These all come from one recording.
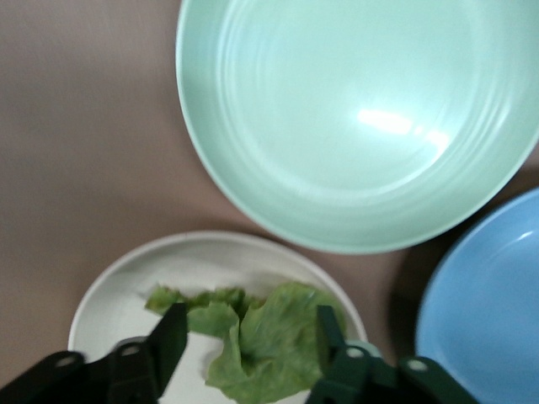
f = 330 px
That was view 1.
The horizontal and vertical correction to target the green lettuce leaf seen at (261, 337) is 0.1 inches right and 1.2 inches down.
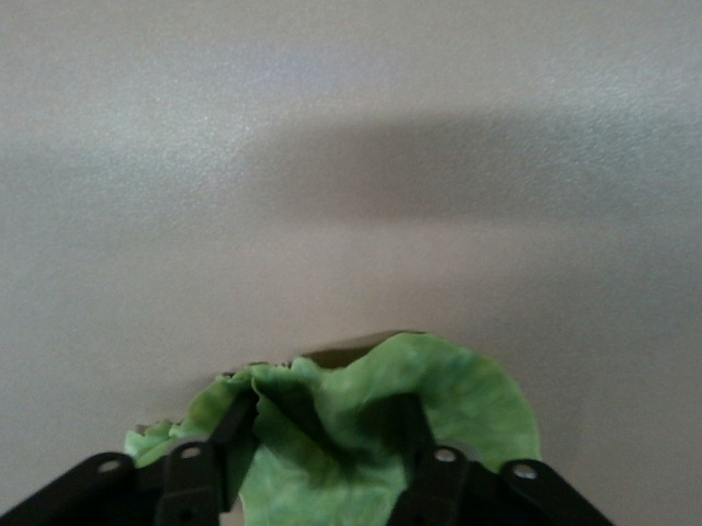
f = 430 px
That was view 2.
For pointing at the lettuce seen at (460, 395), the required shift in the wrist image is up.
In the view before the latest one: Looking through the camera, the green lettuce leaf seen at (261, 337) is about 8.6 inches away.
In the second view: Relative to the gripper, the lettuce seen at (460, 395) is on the right.
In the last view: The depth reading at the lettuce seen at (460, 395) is 5.5 inches.
